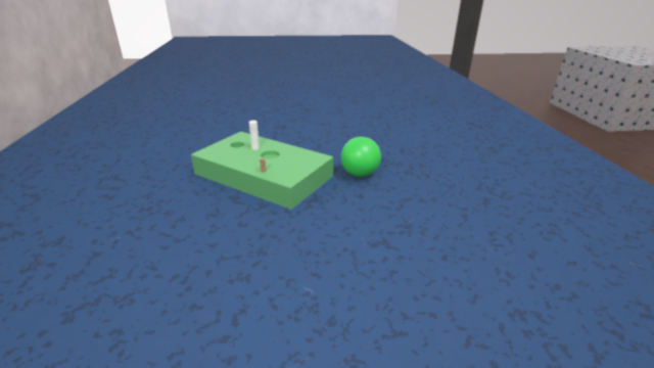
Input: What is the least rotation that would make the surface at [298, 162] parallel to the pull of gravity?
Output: 90°
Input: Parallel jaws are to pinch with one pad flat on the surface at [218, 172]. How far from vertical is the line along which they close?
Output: 90°
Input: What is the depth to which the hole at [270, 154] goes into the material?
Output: 5 millimeters
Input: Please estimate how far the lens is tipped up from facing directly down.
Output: 60°
